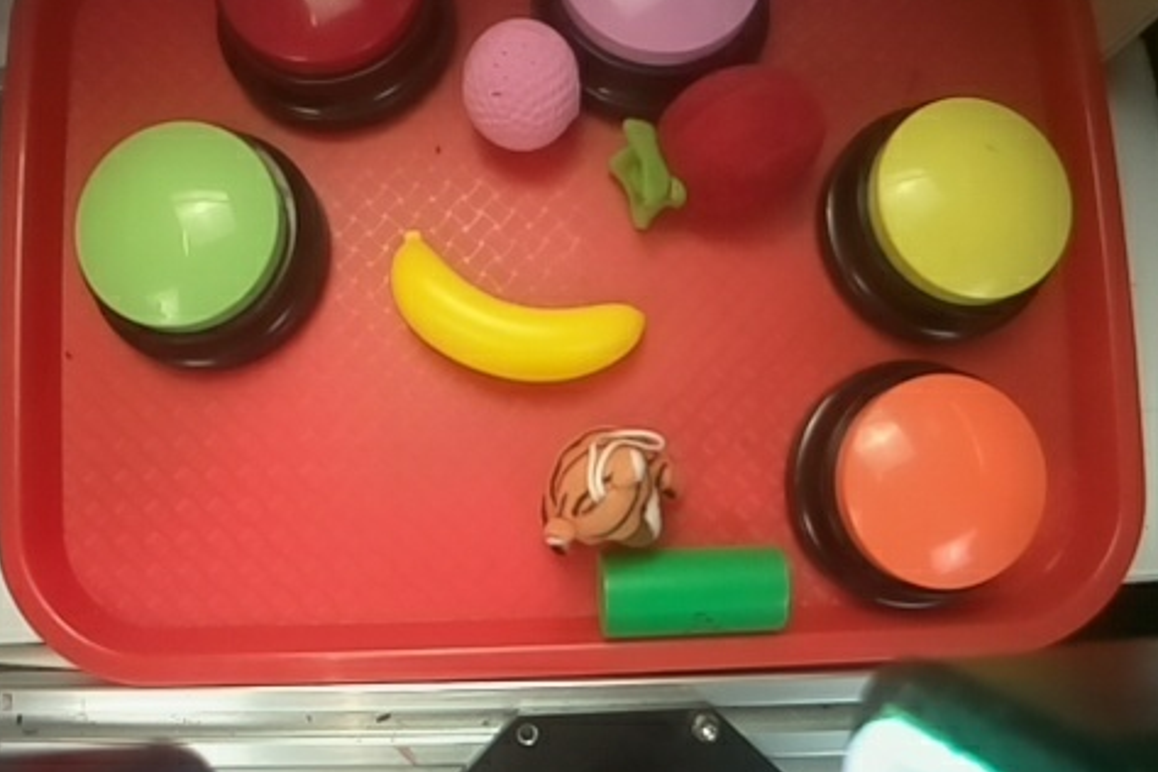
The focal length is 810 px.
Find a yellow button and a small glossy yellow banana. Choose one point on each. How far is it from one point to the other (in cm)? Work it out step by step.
Yellow button: pixel (968, 203), depth ≈ 26.2 cm
Small glossy yellow banana: pixel (516, 316), depth ≈ 26.9 cm
Offset across the image ≈ 15.5 cm
Depth offset = 26.9 − 26.2 = 0.7 cm
Distance = √(offset across the image² + depth offset²) = √(15.5² + 0.7²) = 15.5 cm
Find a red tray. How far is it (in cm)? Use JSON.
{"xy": [296, 538], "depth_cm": 28.8}
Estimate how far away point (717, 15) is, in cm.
26.1
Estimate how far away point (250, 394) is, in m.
0.29
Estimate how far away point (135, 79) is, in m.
0.29
